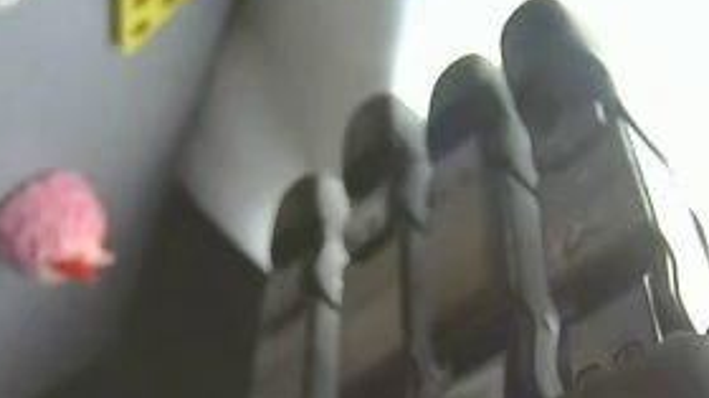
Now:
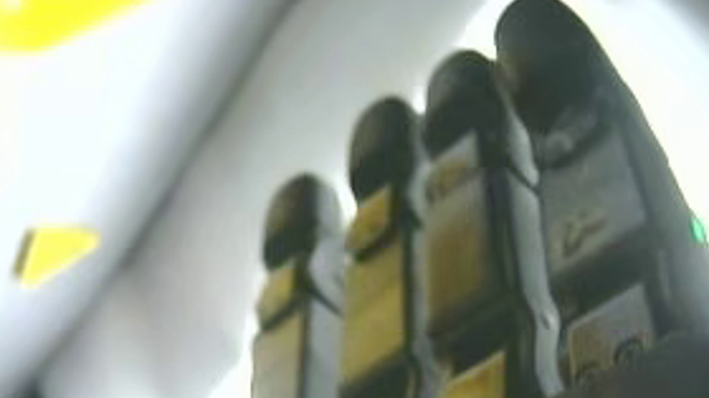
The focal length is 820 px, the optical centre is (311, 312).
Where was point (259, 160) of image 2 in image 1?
out of view
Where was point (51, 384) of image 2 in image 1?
[188, 168]
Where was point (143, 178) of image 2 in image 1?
out of view
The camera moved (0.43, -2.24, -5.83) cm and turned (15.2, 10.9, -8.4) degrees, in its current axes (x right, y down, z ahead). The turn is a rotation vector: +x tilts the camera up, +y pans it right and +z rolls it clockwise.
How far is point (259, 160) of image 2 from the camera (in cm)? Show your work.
Same point in image 1: out of view, so can't triangulate
Depth by eye ≈ 44.0 cm
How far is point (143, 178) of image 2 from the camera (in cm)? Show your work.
Same point in image 1: out of view, so can't triangulate
Depth by eye ≈ 45.7 cm
